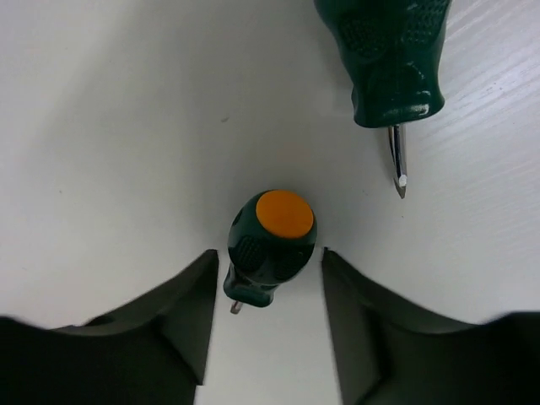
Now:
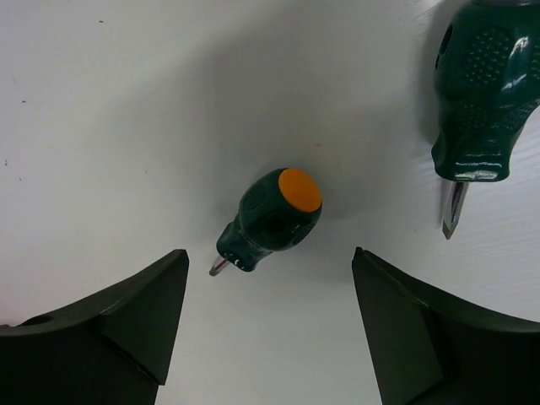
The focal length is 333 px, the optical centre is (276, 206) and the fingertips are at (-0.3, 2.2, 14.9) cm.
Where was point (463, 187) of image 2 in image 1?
[399, 133]
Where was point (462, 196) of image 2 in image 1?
[402, 143]
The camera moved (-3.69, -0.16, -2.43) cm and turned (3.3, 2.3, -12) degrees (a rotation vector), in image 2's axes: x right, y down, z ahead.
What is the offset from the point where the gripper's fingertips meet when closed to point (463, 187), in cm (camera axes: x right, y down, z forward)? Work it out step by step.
Match in image 1: (399, 133)
Lens distortion: small
Without the rotation = (399, 133) rotated by (-3.3, -2.3, 12) degrees = (393, 179)
Disparity in x = 393 - 463 = -70 px
Pixels from centre = 393 - 276 = 117 px
Depth = (focal length * move right - pixels from centre * move ahead) / disparity = (333 * (-3.69) - 117 * (-2.43)) / (-70) = (-1228.77 - (-284.31)) / (-70) = -944.46 / (-70) = 13.5 cm
Right of the camera = (x - centre x) * depth / focal length = (463 - 276) * 13.5 / 333 = 7.6 cm
Down from the camera = (y - centre y) * depth / focal length = (187 - 206) * 13.5 / 333 = -0.8 cm
Offset = (right, down, depth) - fingertips = (7.6, -0.8, 13.5) - (-0.3, 2.2, 14.9) = (7.9, -3.0, -1.4) cm
Between the fingers? no
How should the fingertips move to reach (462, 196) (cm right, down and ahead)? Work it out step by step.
Match in image 1: (402, 143)
Lens distortion: small
Without the rotation = (402, 143) rotated by (-3.3, -2.3, 12) degrees = (394, 189)
Disparity in x = 394 - 462 = -68 px
Pixels from centre = 394 - 276 = 118 px
Depth = (focal length * move right - pixels from centre * move ahead) / disparity = (333 * (-3.69) - 118 * (-2.43)) / (-68) = (-1228.77 - (-286.74)) / (-68) = -942.03 / (-68) = 13.9 cm
Right of the camera = (x - centre x) * depth / focal length = (462 - 276) * 13.9 / 333 = 7.8 cm
Down from the camera = (y - centre y) * depth / focal length = (196 - 206) * 13.9 / 333 = -0.4 cm
Offset = (right, down, depth) - fingertips = (7.8, -0.4, 13.9) - (-0.3, 2.2, 14.9) = (8.1, -2.6, -1.0) cm
Between the fingers? no
